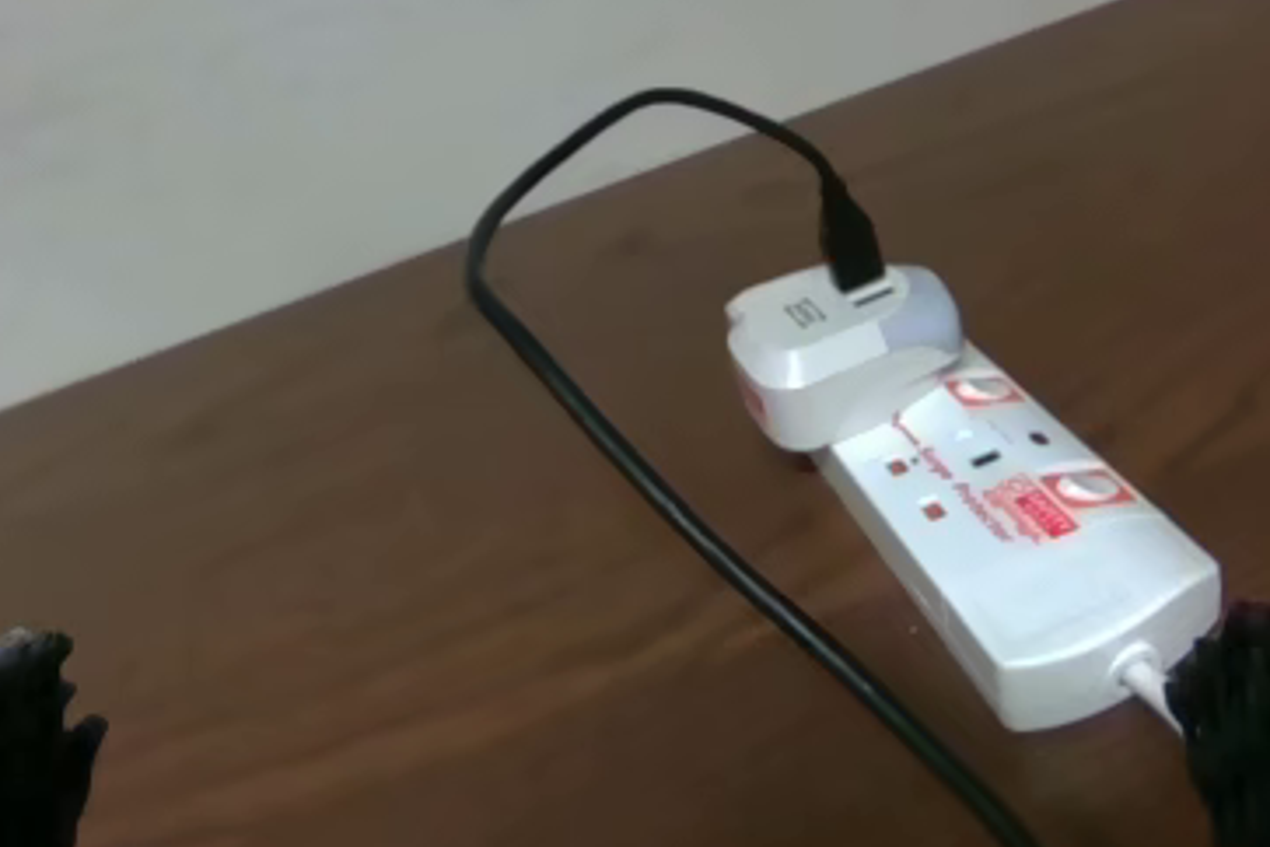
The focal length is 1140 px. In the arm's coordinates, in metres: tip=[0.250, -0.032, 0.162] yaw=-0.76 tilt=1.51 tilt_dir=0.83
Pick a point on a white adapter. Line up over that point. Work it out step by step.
White adapter: pixel (823, 344)
Going straight down, the gripper lands: below the picture
Error right in the picture ≈ 0.035 m
Error up in the picture ≈ 0.233 m
Picture right, in the arm's axes = (cos(yaw), sin(yaw)) = (cos(-0.76), sin(-0.76)) = (0.725, -0.689)
Picture up, in the arm's axes = (-sin(yaw), cos(yaw)) = (0.689, 0.725)
Move = error right × picture right + error up × picture up = 0.035 × (0.725, -0.689) + 0.233 × (0.689, 0.725) = (0.186, 0.145) m
New position = tip + move = (0.250, -0.032) + (0.186, 0.145) = (0.436, 0.113) m
Length of the move = √(0.186² + 0.145²) = 0.236 m
Already lined up (within 0.02 m)? 0.236 ≥ 0.02, so no
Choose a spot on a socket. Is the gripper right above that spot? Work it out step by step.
Socket: pixel (998, 519)
Going straight down, the gripper lands: below the picture
Error right in the picture ≈ 0.067 m
Error up in the picture ≈ 0.175 m
Picture right, in the arm's axes = (cos(yaw), sin(yaw)) = (cos(-0.76), sin(-0.76)) = (0.725, -0.689)
Picture up, in the arm's axes = (-sin(yaw), cos(yaw)) = (0.689, 0.725)
Move = error right × picture right + error up × picture up = 0.067 × (0.725, -0.689) + 0.175 × (0.689, 0.725) = (0.169, 0.081) m
New position = tip + move = (0.250, -0.032) + (0.169, 0.081) = (0.419, 0.049) m
Length of the move = √(0.169² + 0.081²) = 0.187 m
Lined up (within 0.02 m)? 0.187 ≥ 0.02, so no
